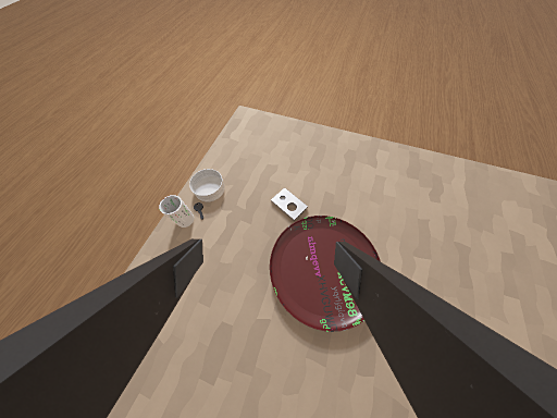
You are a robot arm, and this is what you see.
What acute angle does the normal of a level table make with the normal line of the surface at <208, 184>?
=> roughly 0°
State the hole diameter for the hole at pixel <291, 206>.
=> roughly 2.2cm
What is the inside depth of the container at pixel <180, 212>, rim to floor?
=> roughly 6.5cm
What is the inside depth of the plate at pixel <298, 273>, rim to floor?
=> roughly 1.5cm
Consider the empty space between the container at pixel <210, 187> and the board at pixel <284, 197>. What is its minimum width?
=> roughly 11.1cm
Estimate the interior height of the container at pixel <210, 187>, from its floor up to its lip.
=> roughly 2.5cm
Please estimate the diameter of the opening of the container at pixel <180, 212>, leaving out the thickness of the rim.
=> roughly 3.6cm
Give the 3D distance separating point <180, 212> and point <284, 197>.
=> roughly 21.1cm
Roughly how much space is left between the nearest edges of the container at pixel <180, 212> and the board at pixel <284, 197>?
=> roughly 16.6cm
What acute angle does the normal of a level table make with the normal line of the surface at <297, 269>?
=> roughly 0°
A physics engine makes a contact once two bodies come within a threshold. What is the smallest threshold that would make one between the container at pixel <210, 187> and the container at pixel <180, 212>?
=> roughly 3.2cm
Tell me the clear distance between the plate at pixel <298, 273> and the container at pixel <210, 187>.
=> roughly 16.5cm
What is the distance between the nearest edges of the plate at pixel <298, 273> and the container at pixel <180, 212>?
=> roughly 18.0cm
